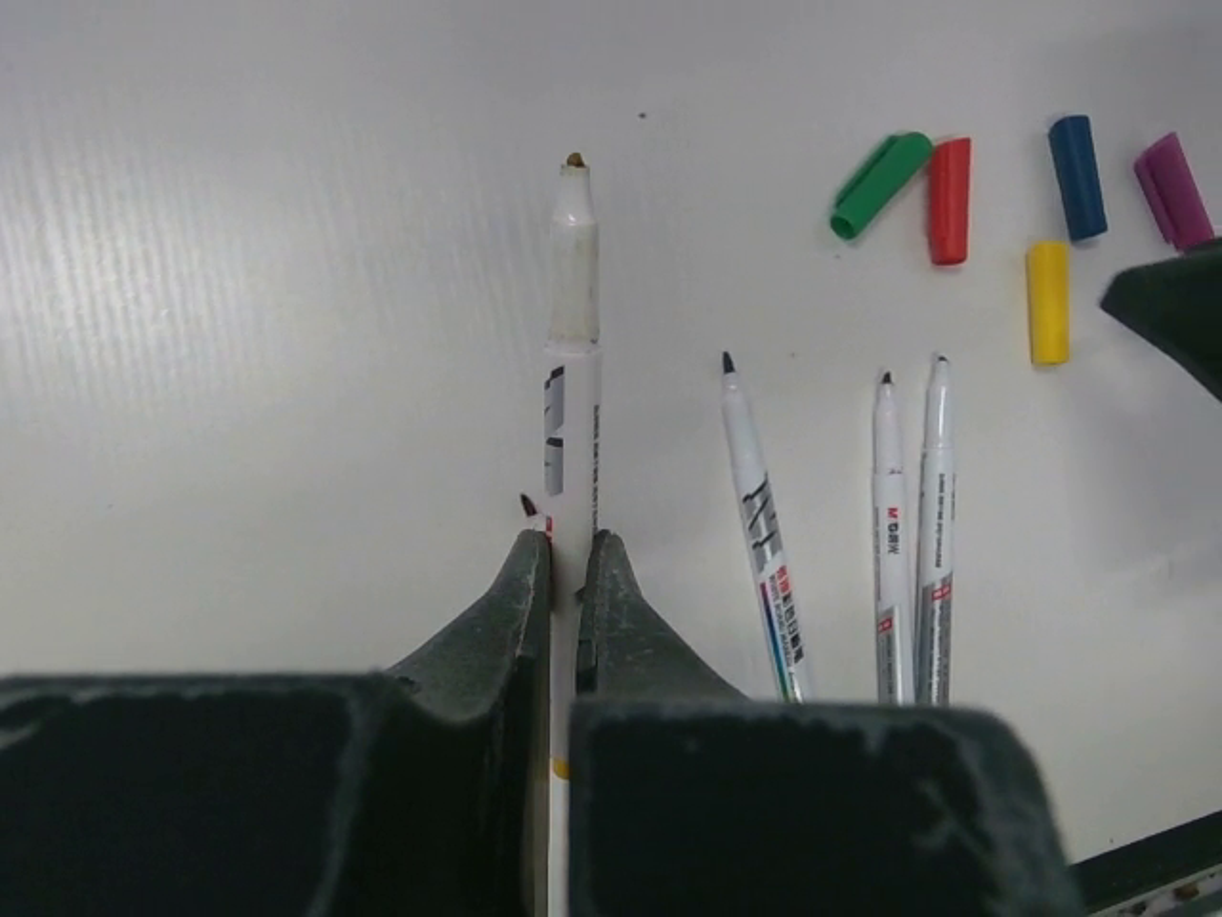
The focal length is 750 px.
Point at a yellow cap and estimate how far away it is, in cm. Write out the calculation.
Position in the image: (1045, 256)
Opposite edges: (1048, 241), (1048, 363)
Size in the image = 363 - 241 = 122 px
Actual size ≈ 4.2 cm
Depth = focal length * actual size / size in the image = 750 * 4.2 / 122 = 25.8 cm
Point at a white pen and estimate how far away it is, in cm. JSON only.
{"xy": [753, 491], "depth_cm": 23.1}
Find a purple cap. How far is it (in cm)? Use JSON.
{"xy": [1165, 172], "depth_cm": 26.7}
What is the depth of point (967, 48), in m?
0.26
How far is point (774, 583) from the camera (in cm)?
23.0
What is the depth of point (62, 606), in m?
0.19
